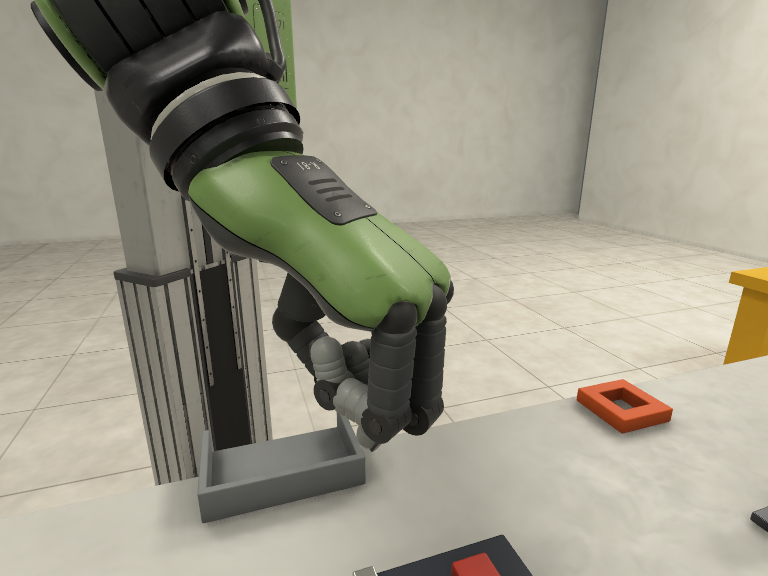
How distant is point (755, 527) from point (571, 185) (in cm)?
812.8

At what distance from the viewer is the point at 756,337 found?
2.207 meters

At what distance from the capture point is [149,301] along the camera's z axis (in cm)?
80.2

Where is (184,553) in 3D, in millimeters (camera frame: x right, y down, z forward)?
(-173, 230, 388)

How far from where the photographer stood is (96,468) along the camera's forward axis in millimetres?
1710

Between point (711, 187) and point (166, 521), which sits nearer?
point (166, 521)

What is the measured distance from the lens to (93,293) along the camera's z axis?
367.4cm

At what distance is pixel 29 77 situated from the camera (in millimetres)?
4971

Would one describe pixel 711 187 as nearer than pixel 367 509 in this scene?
No

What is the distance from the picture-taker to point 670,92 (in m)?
5.468

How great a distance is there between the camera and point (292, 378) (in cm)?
236.1

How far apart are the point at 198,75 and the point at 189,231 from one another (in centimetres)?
71.4

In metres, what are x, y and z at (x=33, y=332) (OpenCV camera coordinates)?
(-2.293, 0.291, 2.923)

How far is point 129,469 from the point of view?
1705 millimetres

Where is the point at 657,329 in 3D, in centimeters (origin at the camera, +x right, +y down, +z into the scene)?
(182.8, 27.7, 298.7)

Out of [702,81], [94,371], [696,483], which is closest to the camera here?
[696,483]

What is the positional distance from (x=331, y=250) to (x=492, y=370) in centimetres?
241.0

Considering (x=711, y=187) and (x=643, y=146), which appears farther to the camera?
(x=643, y=146)

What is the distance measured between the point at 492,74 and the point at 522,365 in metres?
5.607

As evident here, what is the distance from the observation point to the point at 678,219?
5.533m

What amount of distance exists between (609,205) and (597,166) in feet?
2.072

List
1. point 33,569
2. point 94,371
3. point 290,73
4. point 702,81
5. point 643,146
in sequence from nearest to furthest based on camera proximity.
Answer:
1. point 33,569
2. point 290,73
3. point 94,371
4. point 702,81
5. point 643,146

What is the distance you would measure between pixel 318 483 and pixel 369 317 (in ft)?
1.141
